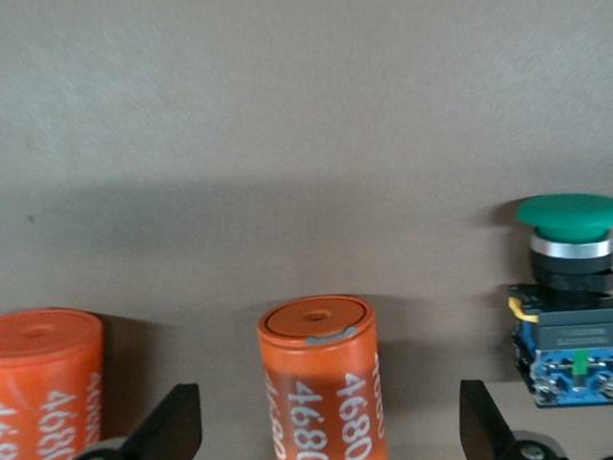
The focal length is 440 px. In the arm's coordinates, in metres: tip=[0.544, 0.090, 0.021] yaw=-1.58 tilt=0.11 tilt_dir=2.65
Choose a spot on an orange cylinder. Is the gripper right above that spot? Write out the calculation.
Orange cylinder: pixel (324, 391)
Going straight down, the gripper lands at: (332, 392)
Error right in the image ≈ -0.002 m
Error up in the image ≈ 0.006 m
Image right, in the arm's axes = (cos(yaw), sin(yaw)) = (cos(-1.58), sin(-1.58)) = (-0.009, -1.000)
Image up, in the arm's axes = (-sin(yaw), cos(yaw)) = (1.000, -0.009)
Move = error right × image right + error up × image up = -0.002 × (-0.009, -1.000) + 0.006 × (1.000, -0.009) = (0.006, 0.002) m
Target = tip + move = (0.544, 0.090) + (0.006, 0.002) = (0.550, 0.092) m
Length of the move = √(0.006² + 0.002²) = 0.006 m
Lined up (within 0.02 m)? 0.006 < 0.02, so yes
